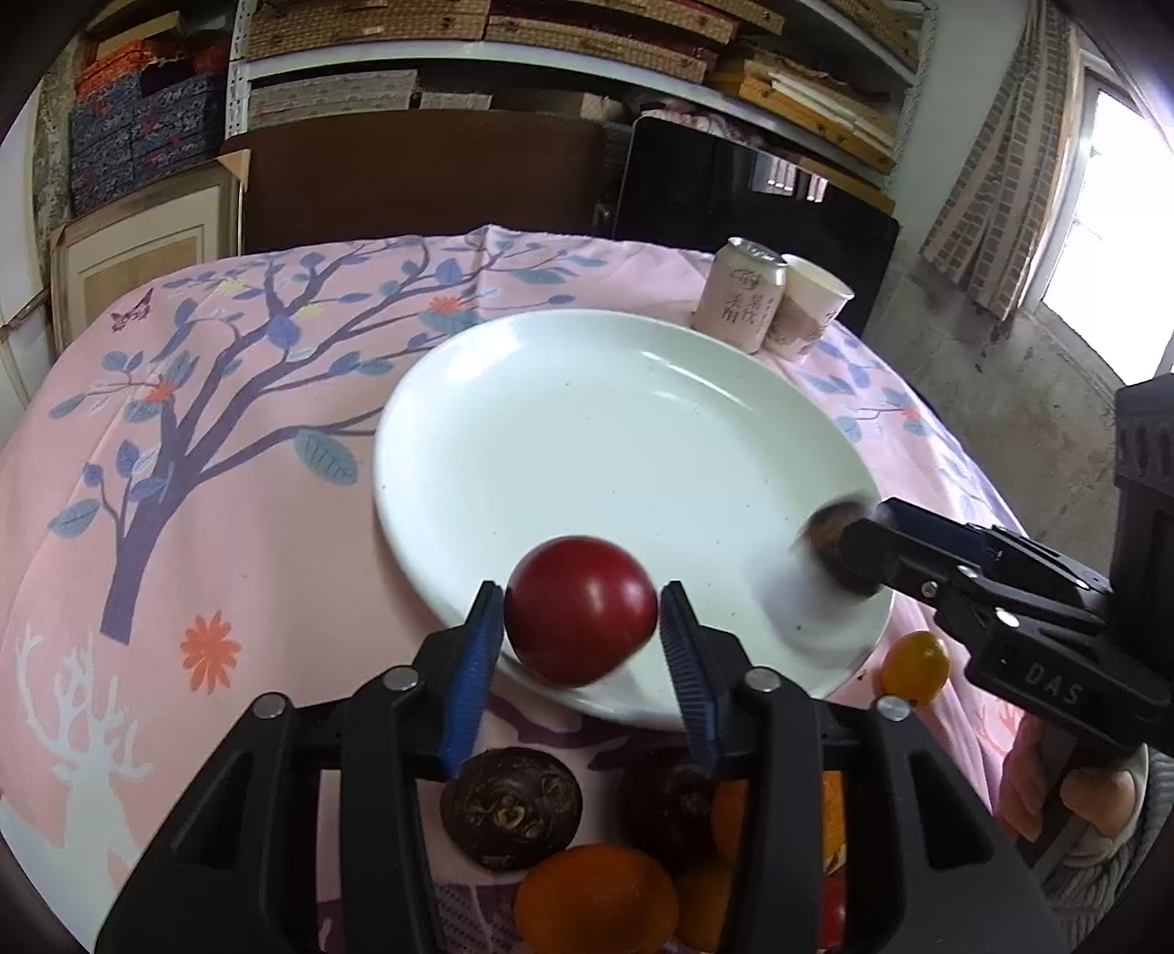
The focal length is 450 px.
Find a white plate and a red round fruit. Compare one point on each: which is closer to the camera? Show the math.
White plate: pixel (602, 412), depth ≈ 25.4 cm
Red round fruit: pixel (580, 610), depth ≈ 10.0 cm
Comparison: 10.0 < 25.4
Closer to the camera: red round fruit
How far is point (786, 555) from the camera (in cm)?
20.7
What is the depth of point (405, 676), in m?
0.076
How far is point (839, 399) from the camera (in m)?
0.340
